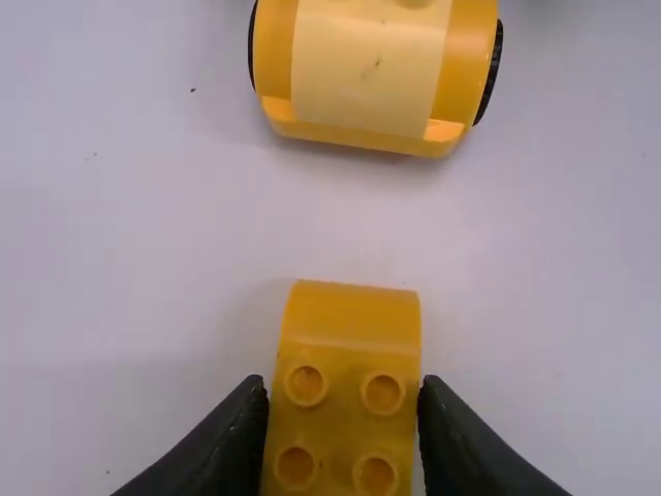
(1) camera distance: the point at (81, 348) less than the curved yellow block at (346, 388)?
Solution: No.
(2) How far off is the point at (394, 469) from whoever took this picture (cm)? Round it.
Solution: About 8 cm.
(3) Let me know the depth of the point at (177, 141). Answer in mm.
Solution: About 121 mm.
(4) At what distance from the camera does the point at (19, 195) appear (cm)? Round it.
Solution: About 12 cm.
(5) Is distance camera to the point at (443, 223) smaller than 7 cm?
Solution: No.
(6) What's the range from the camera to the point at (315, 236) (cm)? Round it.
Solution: About 11 cm.
